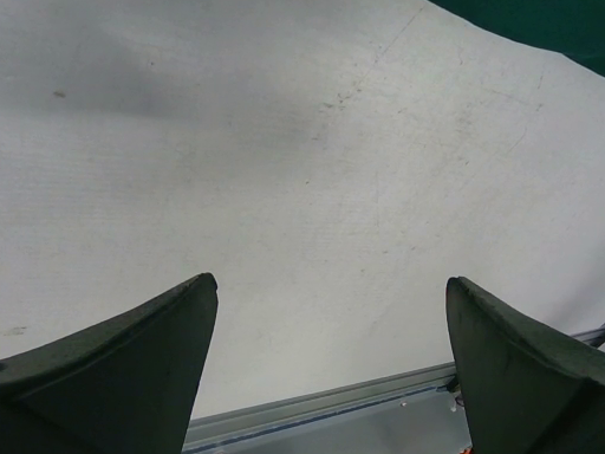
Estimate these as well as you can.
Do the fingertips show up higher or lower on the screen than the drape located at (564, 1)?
Lower.

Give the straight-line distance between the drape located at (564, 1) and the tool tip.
15.3 cm.

